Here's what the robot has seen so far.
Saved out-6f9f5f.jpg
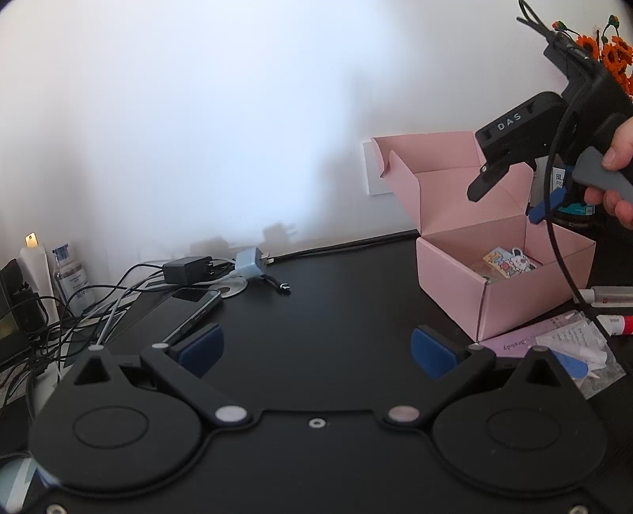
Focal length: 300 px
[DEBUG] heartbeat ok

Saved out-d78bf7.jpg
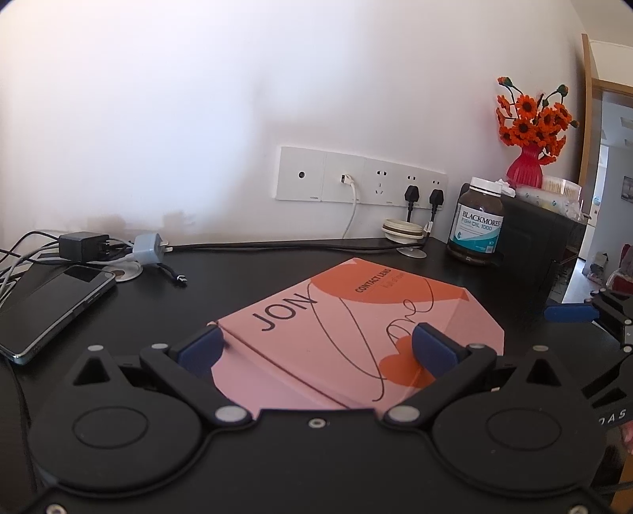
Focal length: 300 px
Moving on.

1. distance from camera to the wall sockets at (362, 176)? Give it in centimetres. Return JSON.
{"result_cm": 54.4}
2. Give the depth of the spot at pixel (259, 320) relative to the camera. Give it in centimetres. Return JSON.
{"result_cm": 16.2}
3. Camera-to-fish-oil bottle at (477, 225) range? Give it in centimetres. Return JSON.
{"result_cm": 49.2}
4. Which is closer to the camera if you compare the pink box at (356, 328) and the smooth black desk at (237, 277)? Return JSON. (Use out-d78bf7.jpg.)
{"result": "pink box"}
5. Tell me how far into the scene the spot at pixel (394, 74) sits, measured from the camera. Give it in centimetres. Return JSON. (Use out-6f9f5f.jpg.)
{"result_cm": 42.6}
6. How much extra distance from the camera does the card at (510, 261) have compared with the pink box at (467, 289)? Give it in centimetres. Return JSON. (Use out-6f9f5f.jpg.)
{"result_cm": 6.2}
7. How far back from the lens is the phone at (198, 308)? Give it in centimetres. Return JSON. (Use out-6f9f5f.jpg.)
{"result_cm": 32.0}
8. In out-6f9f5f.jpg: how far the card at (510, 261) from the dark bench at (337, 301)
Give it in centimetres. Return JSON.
{"result_cm": 20.1}
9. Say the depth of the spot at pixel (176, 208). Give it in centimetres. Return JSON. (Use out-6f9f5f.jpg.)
{"result_cm": 44.8}
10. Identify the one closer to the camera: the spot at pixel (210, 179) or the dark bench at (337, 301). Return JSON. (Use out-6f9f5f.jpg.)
{"result": "dark bench at (337, 301)"}
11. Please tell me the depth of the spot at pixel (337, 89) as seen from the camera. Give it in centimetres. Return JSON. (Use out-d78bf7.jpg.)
{"result_cm": 46.1}
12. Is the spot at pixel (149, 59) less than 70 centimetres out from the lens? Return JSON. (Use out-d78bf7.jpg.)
{"result": true}
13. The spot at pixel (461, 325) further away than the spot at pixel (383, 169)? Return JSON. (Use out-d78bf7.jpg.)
{"result": false}
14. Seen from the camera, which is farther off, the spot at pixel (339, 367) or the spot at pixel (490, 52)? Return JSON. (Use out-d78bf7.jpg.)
{"result": "spot at pixel (490, 52)"}
